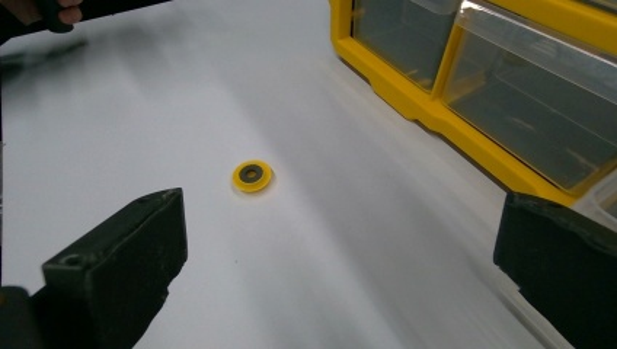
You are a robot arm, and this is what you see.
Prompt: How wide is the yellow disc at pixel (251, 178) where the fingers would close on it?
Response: 2.9cm.

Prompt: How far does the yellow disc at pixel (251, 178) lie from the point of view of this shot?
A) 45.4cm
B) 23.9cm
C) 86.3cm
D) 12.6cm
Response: B

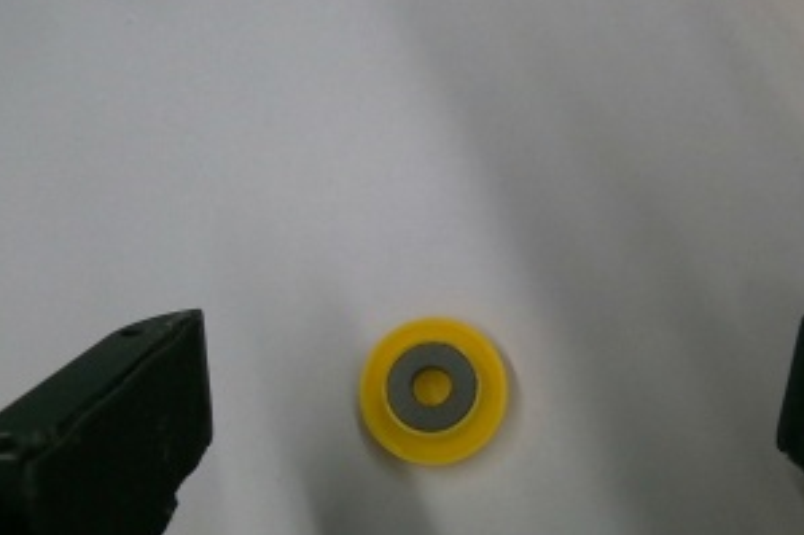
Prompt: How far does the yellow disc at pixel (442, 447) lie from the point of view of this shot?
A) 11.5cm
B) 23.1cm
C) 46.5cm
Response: A

